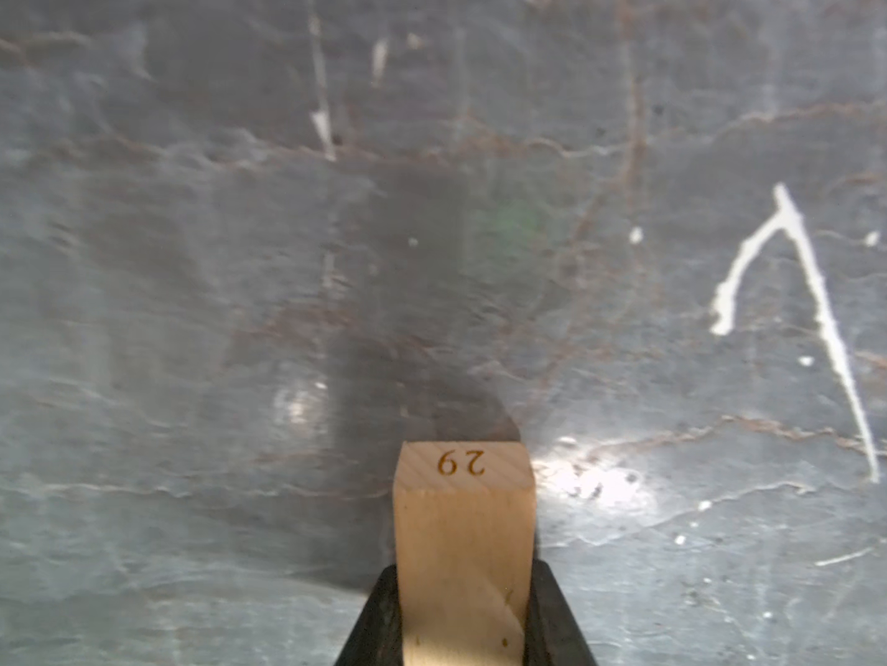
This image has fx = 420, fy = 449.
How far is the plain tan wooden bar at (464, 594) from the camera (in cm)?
7.9
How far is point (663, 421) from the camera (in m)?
0.09
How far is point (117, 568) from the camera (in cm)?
9.1
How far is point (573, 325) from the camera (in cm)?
7.8
